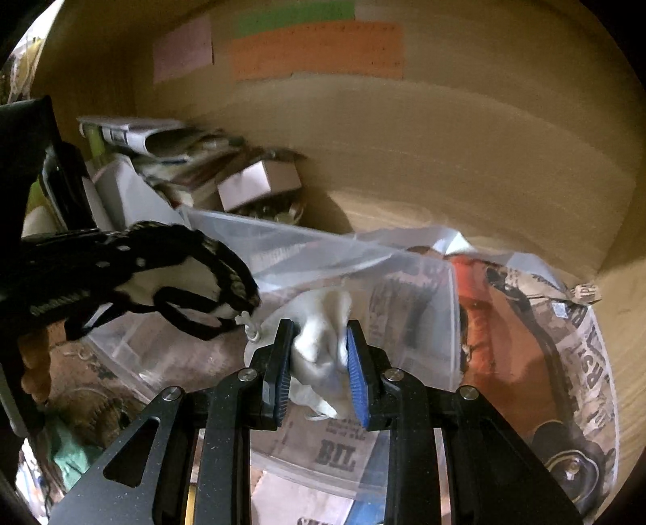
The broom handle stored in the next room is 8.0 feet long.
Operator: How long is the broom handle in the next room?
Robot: The broom handle is 8.0 feet long.
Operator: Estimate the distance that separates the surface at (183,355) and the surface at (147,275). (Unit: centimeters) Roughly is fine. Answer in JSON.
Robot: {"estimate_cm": 11}
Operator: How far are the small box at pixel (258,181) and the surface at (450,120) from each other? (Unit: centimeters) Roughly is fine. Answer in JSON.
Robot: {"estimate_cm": 20}
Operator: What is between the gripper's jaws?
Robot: a crumpled white plastic bag
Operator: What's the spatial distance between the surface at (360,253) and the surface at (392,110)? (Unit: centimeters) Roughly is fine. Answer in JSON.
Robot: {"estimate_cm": 15}
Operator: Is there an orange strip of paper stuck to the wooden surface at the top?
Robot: Yes, an orange strip is stuck there.
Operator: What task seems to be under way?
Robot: handling a bag at a clear bin
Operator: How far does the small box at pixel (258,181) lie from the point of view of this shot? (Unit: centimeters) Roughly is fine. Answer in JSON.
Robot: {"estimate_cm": 24}
